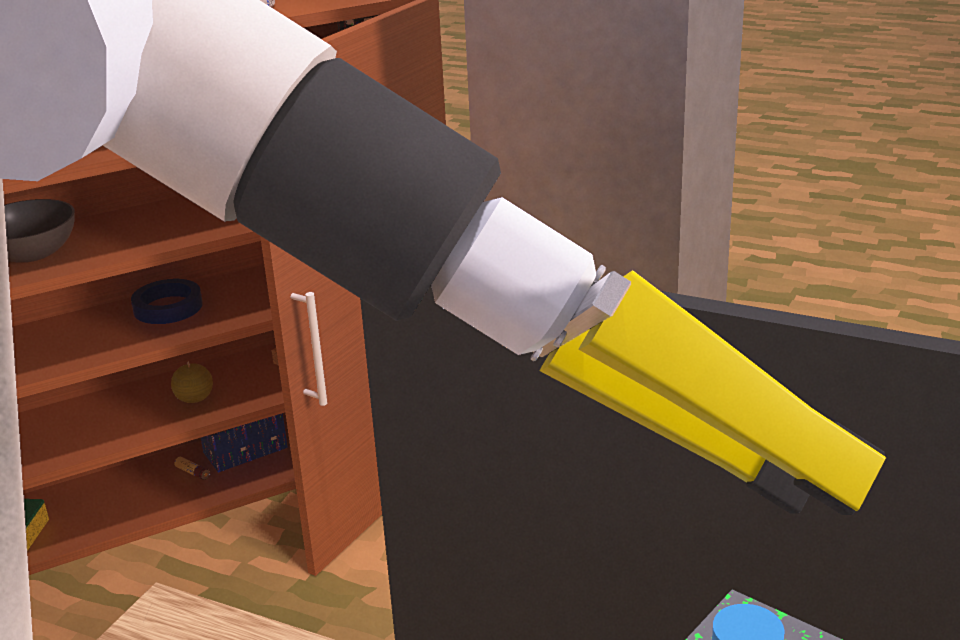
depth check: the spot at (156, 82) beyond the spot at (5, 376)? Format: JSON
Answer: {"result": false}
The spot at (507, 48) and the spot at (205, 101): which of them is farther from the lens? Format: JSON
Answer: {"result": "spot at (507, 48)"}
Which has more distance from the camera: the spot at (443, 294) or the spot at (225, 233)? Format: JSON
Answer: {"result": "spot at (225, 233)"}
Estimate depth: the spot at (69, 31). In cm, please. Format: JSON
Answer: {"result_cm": 29.8}
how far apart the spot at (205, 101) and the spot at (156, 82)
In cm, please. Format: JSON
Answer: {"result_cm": 1.4}
